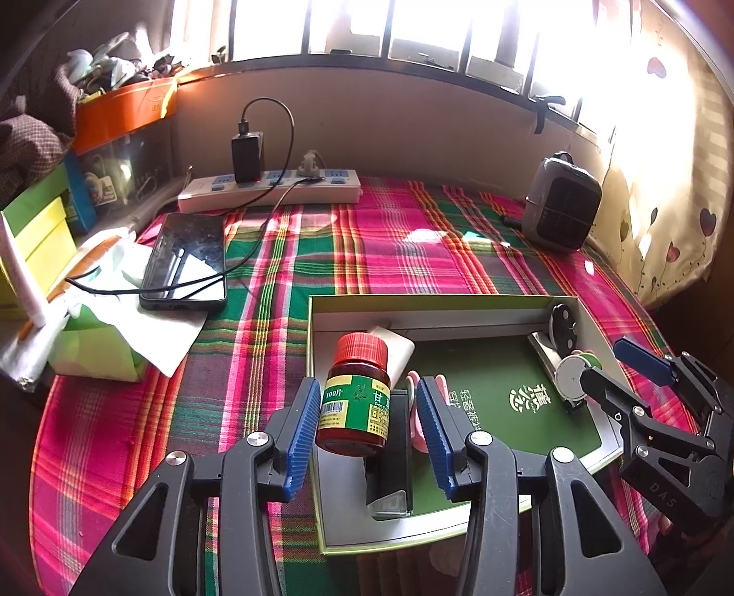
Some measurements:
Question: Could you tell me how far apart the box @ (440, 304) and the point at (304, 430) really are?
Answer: around 13.7 cm

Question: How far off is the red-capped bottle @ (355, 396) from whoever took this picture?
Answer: around 11.6 cm

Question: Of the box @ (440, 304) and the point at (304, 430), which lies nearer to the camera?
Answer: the point at (304, 430)

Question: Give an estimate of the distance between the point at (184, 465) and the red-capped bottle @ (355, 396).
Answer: around 7.4 cm

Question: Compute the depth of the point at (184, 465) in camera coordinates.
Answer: around 6.0 cm

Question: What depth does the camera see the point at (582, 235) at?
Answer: around 31.8 cm

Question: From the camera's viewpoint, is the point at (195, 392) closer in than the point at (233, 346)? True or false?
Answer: true

